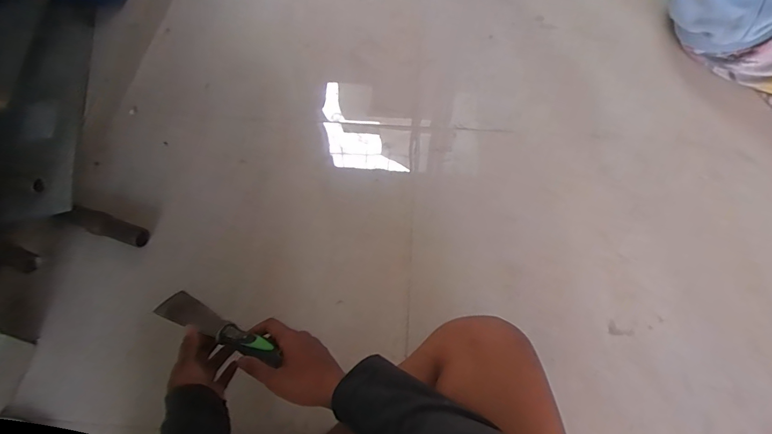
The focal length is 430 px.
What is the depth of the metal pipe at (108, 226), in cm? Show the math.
Endpoints: (59, 213), (148, 240)
True size ≈ 16.7 cm
Size in pixels = √((148 − 59)² + (240 − 213)²) = 93 px
Depth = focal length × true size / size in pixels = 430 × 16.7 / 93 = 77.2 cm
